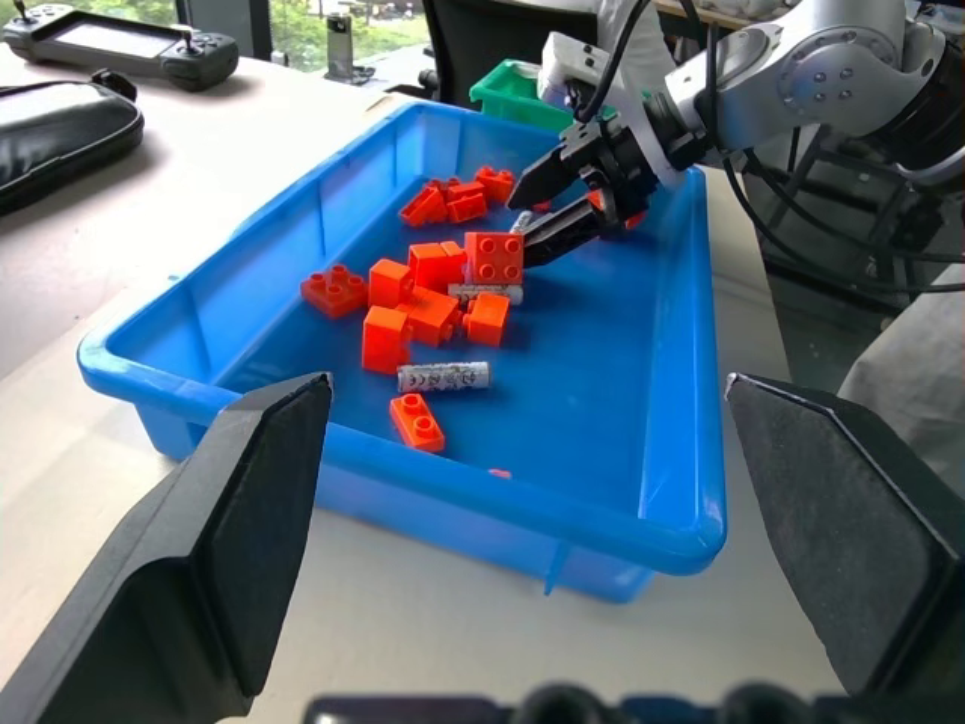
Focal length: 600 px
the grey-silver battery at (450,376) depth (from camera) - 28.7 cm
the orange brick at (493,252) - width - 3.2 cm
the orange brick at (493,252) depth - 34.8 cm
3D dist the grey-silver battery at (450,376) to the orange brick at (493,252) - 9.6 cm
